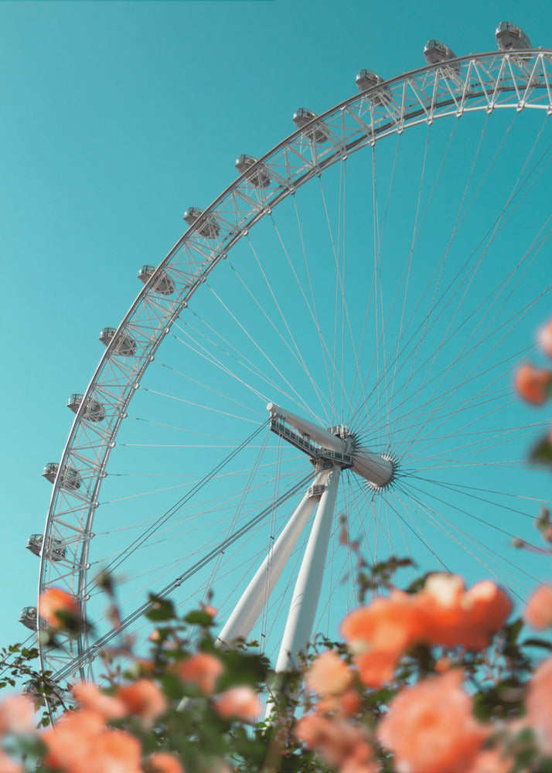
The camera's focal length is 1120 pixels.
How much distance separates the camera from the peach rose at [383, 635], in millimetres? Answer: About 896 mm
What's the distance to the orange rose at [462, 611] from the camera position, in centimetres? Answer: About 92.3 cm
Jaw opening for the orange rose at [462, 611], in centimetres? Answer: About 7.4 cm
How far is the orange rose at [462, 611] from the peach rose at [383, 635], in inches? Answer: About 2.9 in
